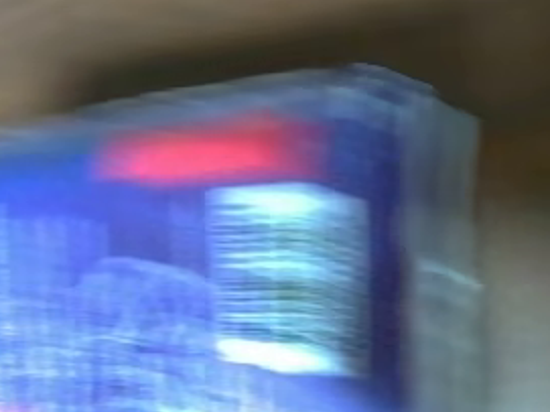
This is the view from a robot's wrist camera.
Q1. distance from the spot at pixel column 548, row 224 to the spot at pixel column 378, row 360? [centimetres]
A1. Approx. 5.0 centimetres.

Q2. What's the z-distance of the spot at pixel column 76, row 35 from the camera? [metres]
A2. Approx. 0.197 metres.

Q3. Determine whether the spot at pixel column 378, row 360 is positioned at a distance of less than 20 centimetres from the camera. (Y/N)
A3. Y.

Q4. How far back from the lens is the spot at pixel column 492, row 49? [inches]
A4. Approx. 6.2 inches.

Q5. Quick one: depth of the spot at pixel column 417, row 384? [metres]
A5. Approx. 0.156 metres.

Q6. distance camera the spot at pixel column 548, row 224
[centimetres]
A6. Approx. 15.3 centimetres.

